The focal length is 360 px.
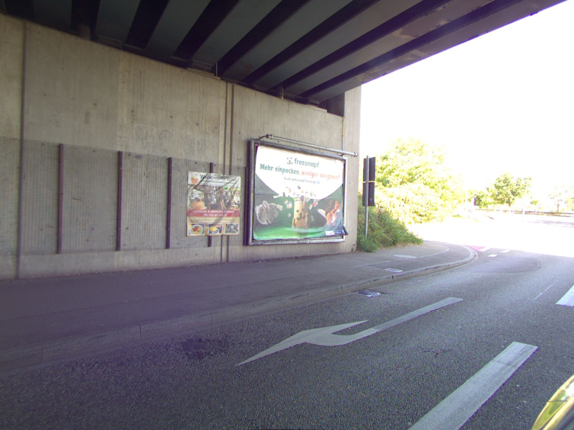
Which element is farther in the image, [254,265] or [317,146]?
[317,146]

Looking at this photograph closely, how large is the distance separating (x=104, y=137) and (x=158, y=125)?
1.16 m

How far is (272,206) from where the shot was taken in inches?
388

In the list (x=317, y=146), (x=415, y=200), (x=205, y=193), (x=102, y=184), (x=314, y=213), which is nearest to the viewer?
(x=102, y=184)

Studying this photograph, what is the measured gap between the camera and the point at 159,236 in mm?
7959

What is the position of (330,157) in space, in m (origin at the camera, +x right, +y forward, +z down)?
(1.41, 11.36, -1.75)

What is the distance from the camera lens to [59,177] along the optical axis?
6663mm

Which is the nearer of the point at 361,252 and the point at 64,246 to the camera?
the point at 64,246

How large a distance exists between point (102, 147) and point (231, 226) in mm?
3467

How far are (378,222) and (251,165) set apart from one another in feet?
26.8

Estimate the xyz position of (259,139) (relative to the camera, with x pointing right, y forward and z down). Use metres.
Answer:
(-0.72, 9.48, -1.93)

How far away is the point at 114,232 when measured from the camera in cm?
735

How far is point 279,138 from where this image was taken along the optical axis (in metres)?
9.31

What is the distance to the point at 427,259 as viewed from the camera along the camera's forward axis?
1100 centimetres

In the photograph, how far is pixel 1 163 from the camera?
6154 mm

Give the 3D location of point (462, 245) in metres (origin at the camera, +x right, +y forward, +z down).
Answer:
(8.88, 18.08, 1.48)

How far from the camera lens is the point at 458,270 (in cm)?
1022

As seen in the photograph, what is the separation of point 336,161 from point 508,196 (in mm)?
52067

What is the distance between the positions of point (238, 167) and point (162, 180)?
81.6 inches

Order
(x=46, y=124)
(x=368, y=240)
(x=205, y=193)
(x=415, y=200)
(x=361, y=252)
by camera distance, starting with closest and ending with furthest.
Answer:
(x=46, y=124) < (x=205, y=193) < (x=361, y=252) < (x=368, y=240) < (x=415, y=200)

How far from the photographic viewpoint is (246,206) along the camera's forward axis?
9.40m

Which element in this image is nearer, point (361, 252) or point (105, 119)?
point (105, 119)

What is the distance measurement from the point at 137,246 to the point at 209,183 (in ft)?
7.17
